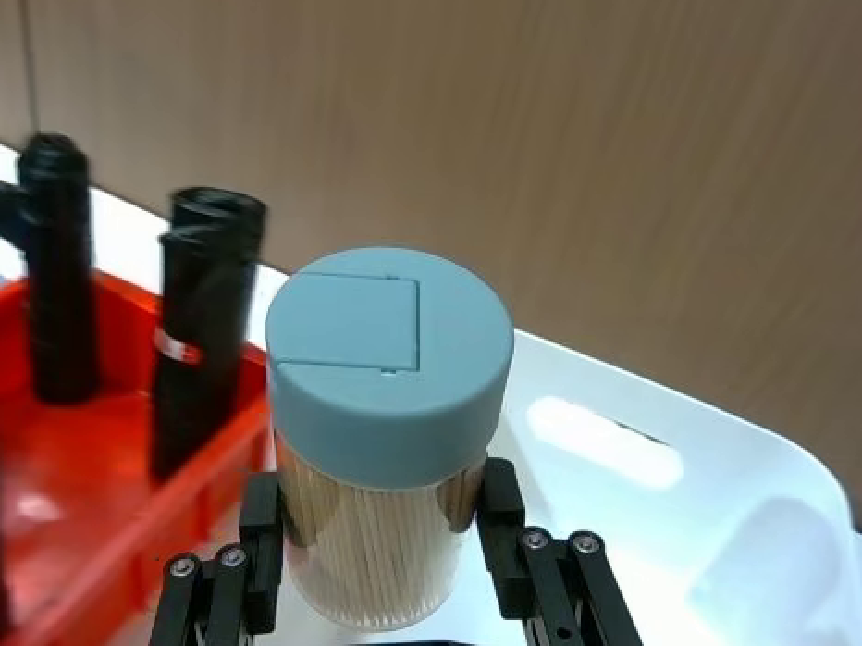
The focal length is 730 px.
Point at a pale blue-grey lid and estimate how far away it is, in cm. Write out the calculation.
Position in the image: (389, 339)
Endpoints: (390, 248), (390, 487)
Size in the image = 487 - 248 = 239 px
Actual size ~ 4.5 cm
Distance = focal length * actual size / size in the image = 730 * 4.5 / 239 = 13.7 cm
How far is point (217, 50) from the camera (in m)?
0.534
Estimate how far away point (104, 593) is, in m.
0.302
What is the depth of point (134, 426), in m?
0.430
